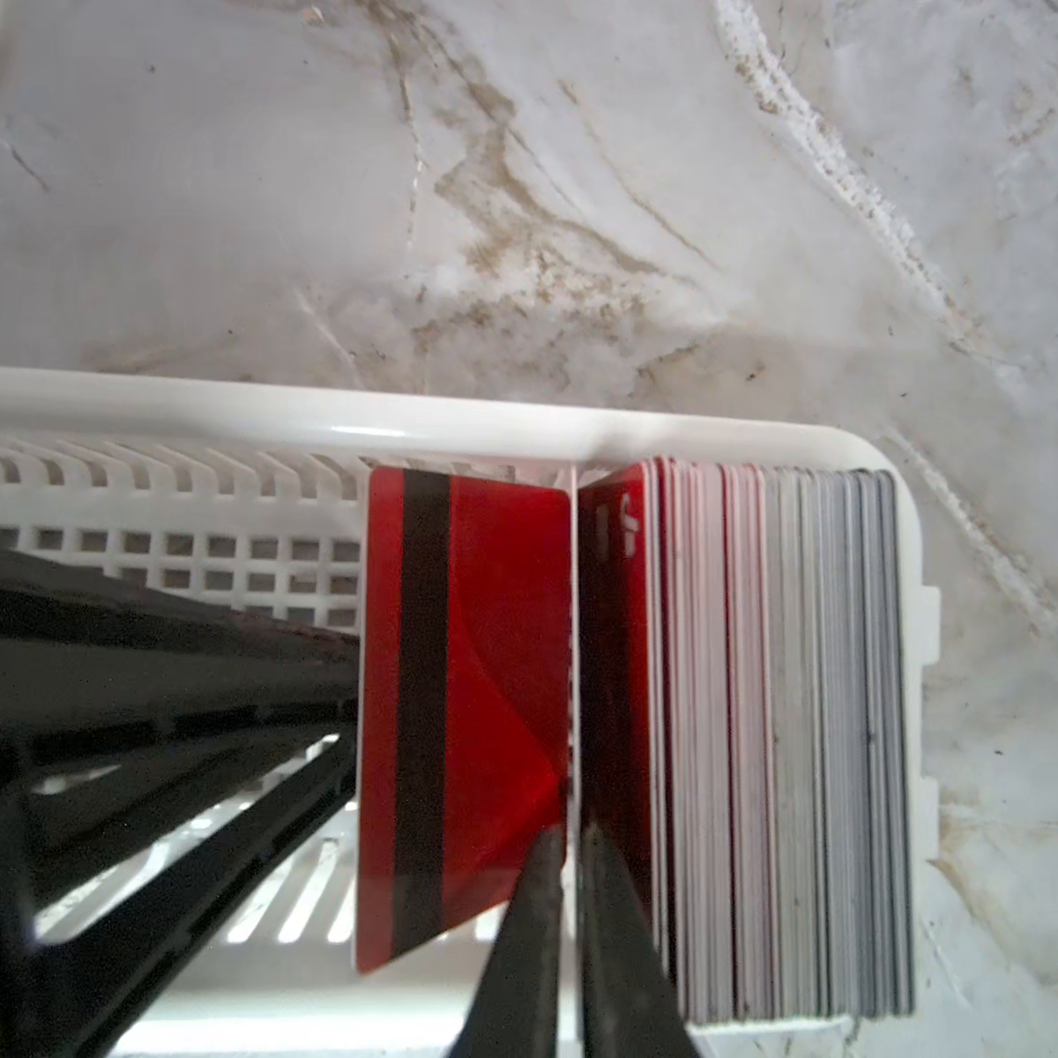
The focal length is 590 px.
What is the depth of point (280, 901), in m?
0.13
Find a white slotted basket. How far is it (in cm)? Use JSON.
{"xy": [171, 482], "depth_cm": 14.2}
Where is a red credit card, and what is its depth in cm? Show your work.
Position in the image: (465, 582)
Edges: (362, 719), (569, 724)
Span in pixels = sqrt((569 - 362)^2 + (724 - 719)^2) = 207 px
True span ≈ 3.1 cm
Depth = focal length * true span / span in pixels = 590 * 3.1 / 207 = 8.8 cm
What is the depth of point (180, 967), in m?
0.09
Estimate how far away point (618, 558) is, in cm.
10.2
